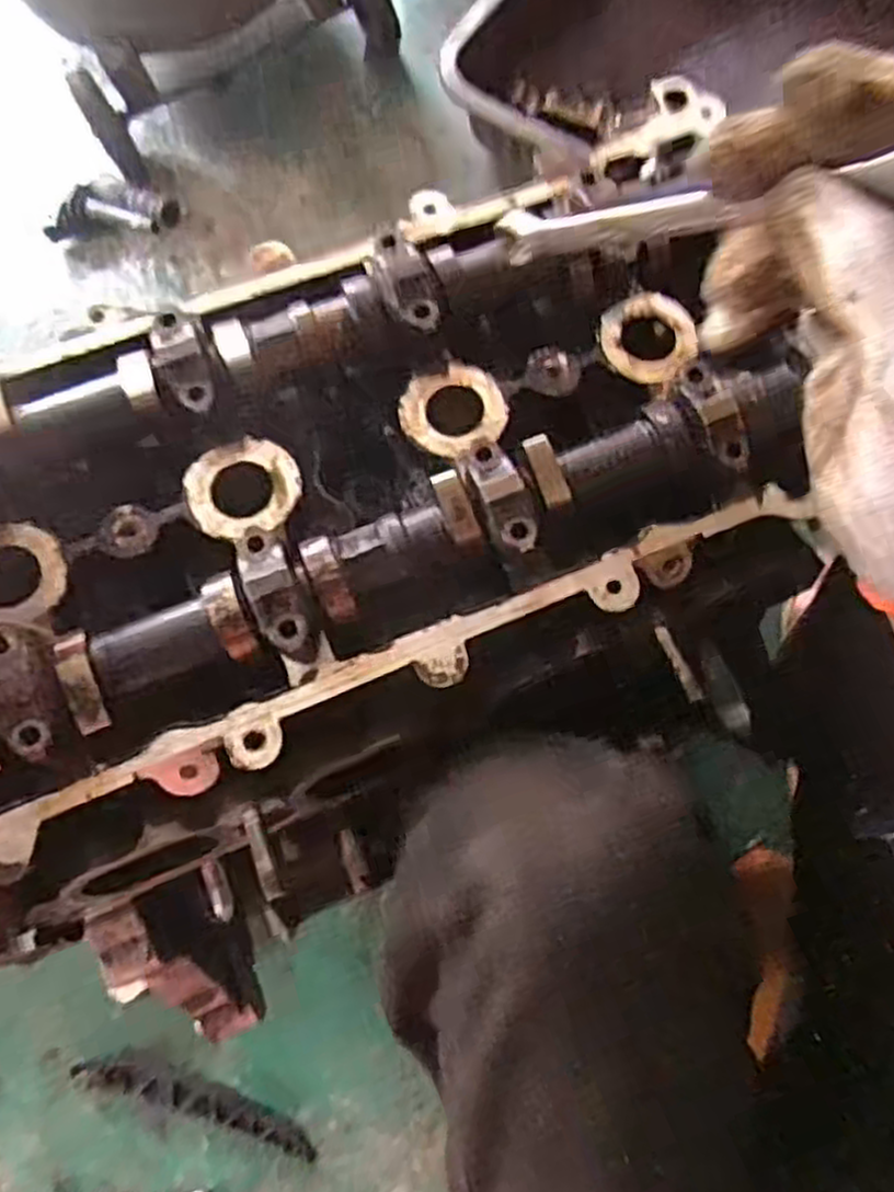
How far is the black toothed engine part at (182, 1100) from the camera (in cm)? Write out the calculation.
Edge pixels: (69, 1069), (317, 1151)
Actual size ≈ 23.1 cm
Size in pixels = √((317 − 69)² + (1151 − 1069)²) = 261 px
Focal length ≈ 830 px
Distance from the camera = focal length × actual size / size in pixels = 830 × 23.1 / 261 = 73.5 cm
